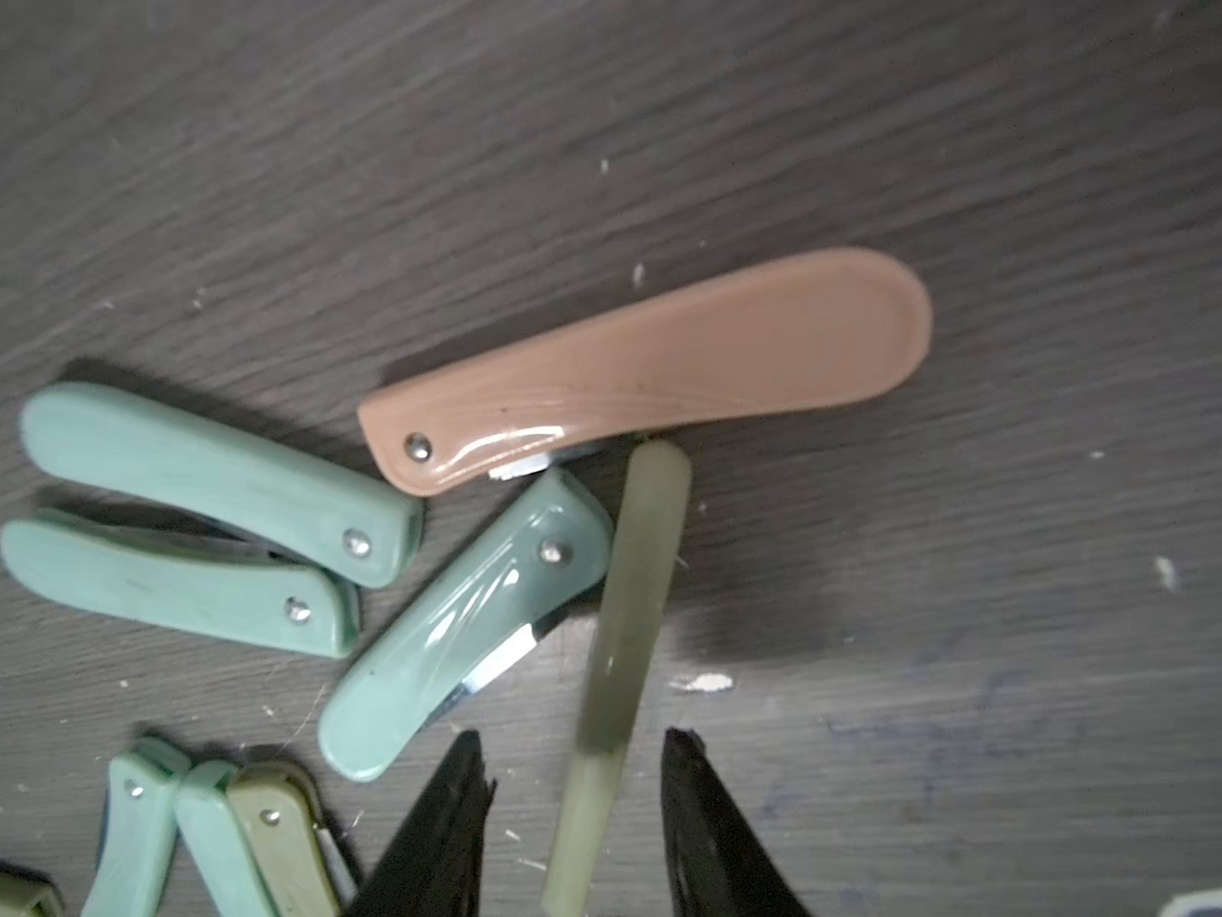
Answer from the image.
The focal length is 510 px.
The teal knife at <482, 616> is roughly 2.5 cm across.
